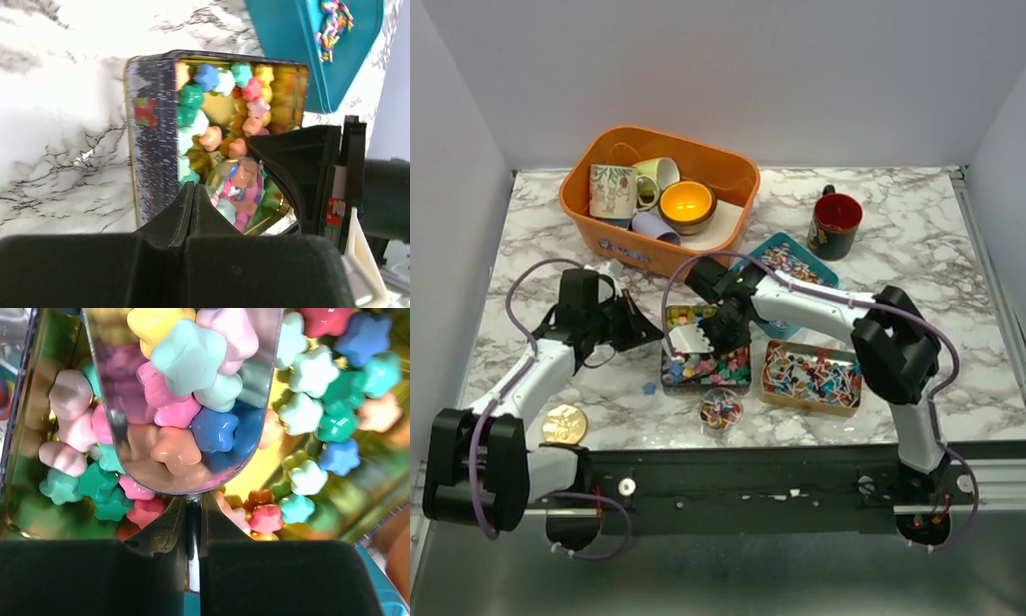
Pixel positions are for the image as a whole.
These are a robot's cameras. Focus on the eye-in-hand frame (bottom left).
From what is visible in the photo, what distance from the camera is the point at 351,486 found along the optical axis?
15.5 cm

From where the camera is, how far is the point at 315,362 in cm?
11.6

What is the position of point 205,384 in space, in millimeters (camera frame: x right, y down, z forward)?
(-1, -29, 91)

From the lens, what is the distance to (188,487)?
11.3 cm

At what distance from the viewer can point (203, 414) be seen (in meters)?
0.111

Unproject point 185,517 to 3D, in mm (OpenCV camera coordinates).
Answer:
(-9, 22, 103)

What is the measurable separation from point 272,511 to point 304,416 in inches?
2.64

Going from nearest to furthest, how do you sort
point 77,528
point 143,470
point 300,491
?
point 143,470 → point 77,528 → point 300,491

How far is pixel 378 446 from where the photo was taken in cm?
14.9

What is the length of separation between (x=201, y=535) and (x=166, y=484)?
0.035 meters

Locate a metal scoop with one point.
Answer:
[185, 398]

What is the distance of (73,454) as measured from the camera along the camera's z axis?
0.127 metres

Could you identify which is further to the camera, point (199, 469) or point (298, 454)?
point (298, 454)

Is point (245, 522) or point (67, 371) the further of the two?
point (245, 522)

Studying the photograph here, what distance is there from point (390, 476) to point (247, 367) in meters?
0.106

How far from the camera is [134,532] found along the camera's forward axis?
0.155 metres

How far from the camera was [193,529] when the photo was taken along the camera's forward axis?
0.098m

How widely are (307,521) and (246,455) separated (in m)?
0.094
